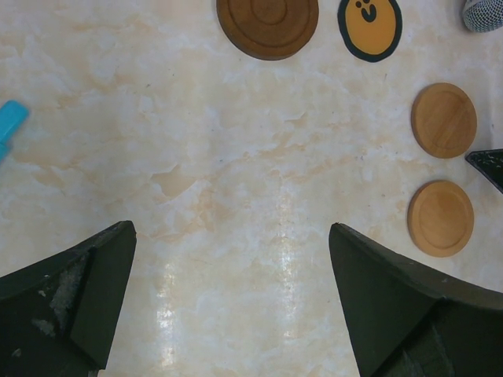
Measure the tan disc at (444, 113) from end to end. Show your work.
Actual span ~ 8.9 cm
Opposite edges: (444, 83), (444, 158)
Span in the image = 158 - 83 = 75 px
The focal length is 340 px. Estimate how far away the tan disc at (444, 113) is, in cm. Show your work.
Depth = focal length * actual span / span in the image = 340 * 8.9 / 75 = 40.3 cm
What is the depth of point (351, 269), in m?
0.12
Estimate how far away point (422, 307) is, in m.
0.08
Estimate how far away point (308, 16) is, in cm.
36.1
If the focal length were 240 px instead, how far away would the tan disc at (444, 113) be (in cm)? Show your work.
Depth = focal length * actual span / span in the image = 240 * 8.9 / 75 = 28.5 cm
